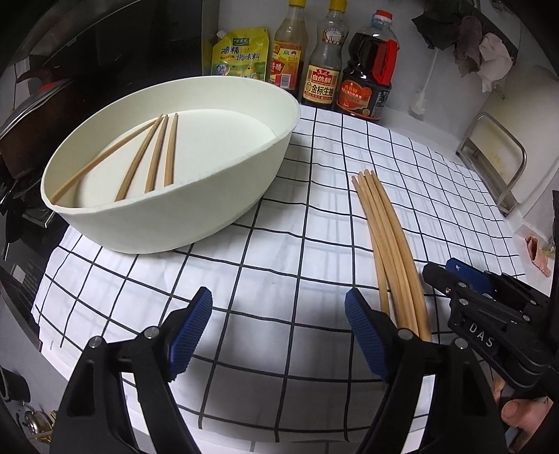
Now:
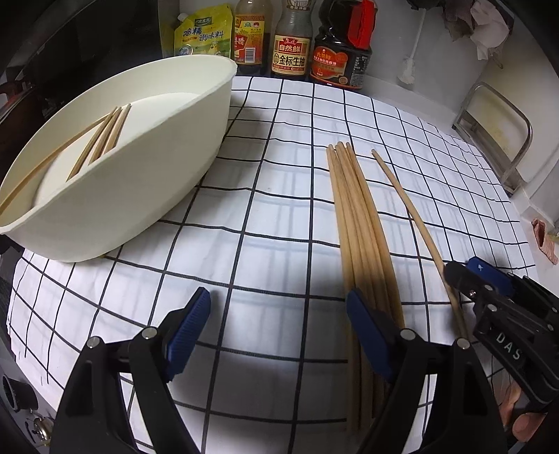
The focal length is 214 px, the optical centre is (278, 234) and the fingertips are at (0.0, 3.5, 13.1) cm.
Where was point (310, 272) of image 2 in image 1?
[354, 269]
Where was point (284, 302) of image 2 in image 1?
[338, 289]
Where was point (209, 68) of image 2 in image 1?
[265, 99]
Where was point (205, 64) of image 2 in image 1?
[258, 91]
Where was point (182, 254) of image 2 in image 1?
[256, 251]
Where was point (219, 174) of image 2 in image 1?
[276, 190]
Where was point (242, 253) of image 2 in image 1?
[305, 253]
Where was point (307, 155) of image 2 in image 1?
[343, 179]
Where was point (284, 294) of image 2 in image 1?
[337, 283]
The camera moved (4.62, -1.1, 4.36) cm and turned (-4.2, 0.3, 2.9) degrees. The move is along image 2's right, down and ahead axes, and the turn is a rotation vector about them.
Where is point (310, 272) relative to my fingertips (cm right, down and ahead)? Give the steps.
Same point in image 1: (354, 269)
Lens distortion: too large to triangulate
Estimated depth ≈ 13.6 cm
Right of the camera = (x − centre x) × depth ÷ focal length = (310 − 278) × 13.6 ÷ 214 = 2.0 cm
Down from the camera = (y − centre y) × depth ÷ focal length = (272 − 234) × 13.6 ÷ 214 = 2.4 cm
From the fingertips = (right, down, depth) − fingertips = (2.0, 2.4, 13.6) − (0.0, 3.5, 13.1) = (2.0, -1.1, 0.5) cm
Is that point where the fingertips would close? maybe
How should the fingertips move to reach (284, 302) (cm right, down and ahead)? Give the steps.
Same point in image 1: (338, 289)
Lens distortion: too large to triangulate
Estimated depth ≈ 12.5 cm
Right of the camera = (x − centre x) × depth ÷ focal length = (284 − 278) × 12.5 ÷ 214 = 0.4 cm
Down from the camera = (y − centre y) × depth ÷ focal length = (302 − 234) × 12.5 ÷ 214 = 4.0 cm
From the fingertips = (right, down, depth) − fingertips = (0.4, 4.0, 12.5) − (0.0, 3.5, 13.1) = (0.4, 0.5, -0.6) cm
Is that point where the fingertips would close? yes
